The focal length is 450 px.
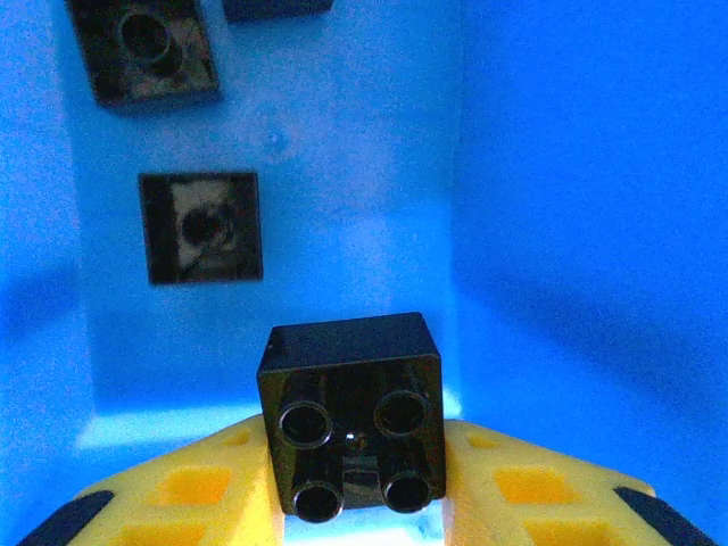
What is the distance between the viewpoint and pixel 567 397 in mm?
104

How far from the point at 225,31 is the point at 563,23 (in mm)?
98

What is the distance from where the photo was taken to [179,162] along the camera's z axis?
14.3 cm

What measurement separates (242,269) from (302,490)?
0.071 meters

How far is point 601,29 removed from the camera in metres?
0.089

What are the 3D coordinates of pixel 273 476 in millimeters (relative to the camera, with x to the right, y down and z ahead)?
(-15, 35, 77)

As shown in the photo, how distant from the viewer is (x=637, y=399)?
0.084 m

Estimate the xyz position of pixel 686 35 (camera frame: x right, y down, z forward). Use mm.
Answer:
(54, -39, 72)

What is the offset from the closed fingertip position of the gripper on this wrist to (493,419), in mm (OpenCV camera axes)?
(42, 10, 47)

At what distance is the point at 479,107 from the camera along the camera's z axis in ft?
0.467

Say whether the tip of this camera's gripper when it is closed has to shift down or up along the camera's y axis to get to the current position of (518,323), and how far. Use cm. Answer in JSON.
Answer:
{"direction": "up", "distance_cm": 2.2}

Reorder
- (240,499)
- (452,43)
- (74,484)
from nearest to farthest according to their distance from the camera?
(240,499)
(74,484)
(452,43)

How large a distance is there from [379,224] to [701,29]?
10.3 cm

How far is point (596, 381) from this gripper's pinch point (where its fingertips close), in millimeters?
51

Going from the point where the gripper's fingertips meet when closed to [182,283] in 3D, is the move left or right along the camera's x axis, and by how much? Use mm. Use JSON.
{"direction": "left", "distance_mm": 51}

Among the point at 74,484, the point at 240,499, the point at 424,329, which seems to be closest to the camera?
the point at 240,499

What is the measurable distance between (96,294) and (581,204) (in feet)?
0.472

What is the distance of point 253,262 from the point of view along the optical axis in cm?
13.0

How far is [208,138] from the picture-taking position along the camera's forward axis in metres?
0.143

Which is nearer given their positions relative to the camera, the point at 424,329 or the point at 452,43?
the point at 424,329

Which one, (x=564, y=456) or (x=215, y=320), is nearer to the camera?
(x=564, y=456)

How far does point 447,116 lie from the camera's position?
157 millimetres

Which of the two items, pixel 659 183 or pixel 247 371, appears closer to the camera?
pixel 659 183

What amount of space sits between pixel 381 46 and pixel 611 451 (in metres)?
0.134

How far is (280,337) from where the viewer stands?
0.087 metres

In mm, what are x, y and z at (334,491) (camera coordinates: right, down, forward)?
(-4, 38, 77)

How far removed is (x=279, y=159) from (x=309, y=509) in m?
0.108
